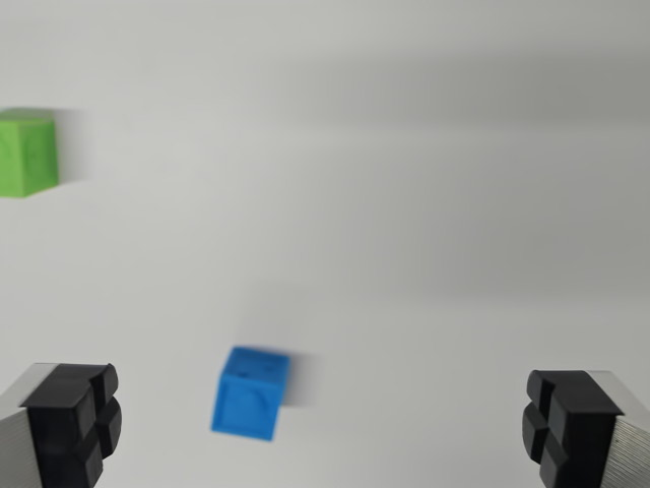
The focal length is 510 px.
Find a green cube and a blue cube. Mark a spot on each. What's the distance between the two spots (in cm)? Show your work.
Green cube: at (27, 144), depth ≈ 38.5 cm
Blue cube: at (254, 376), depth ≈ 43.3 cm
Gap in the image plane ≈ 24.5 cm
Depth gap = 43.3 − 38.5 = 4.8 cm
Straight-line distance = √(gap in the image plane² + depth gap²) = √(24.5² + 4.8²) = 25.0 cm
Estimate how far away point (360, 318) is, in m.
0.463
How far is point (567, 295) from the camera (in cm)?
45.5
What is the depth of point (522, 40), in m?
0.399
